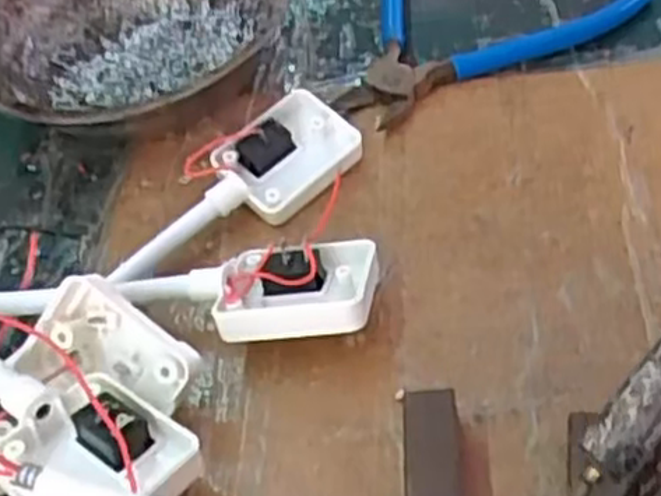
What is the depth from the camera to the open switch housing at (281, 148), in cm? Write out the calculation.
Opposite edges: (245, 205), (346, 119)
Physical size across the line of sight ≈ 5.0 cm
Size in the image = √((346 − 245)² + (205 − 119)²) = 133 px
Focal length ≈ 890 px
Depth = focal length × physical size / size in the image = 890 × 5.0 / 133 = 33.5 cm
